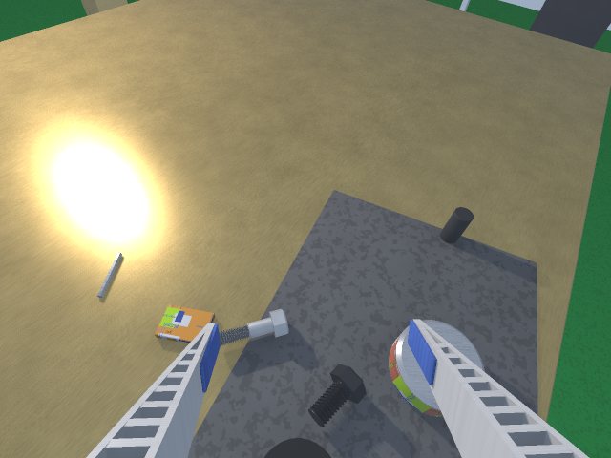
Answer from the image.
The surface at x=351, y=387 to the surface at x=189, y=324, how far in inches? 7 inches.
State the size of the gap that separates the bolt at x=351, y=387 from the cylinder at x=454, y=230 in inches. 9 inches.
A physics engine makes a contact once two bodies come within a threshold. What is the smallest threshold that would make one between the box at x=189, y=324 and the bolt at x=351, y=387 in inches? 5 inches.
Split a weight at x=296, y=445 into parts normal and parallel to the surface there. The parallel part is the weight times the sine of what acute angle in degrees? 0 deg.
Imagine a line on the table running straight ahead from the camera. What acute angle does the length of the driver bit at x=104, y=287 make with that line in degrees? 2 deg.
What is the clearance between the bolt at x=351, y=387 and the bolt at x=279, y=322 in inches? 2 inches.
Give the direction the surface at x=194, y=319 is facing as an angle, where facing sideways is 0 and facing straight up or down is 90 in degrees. 90 deg.
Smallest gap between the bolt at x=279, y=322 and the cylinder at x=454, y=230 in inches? 9 inches.
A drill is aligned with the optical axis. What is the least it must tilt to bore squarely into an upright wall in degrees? 52 deg.
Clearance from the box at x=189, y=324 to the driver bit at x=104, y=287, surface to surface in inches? 3 inches.
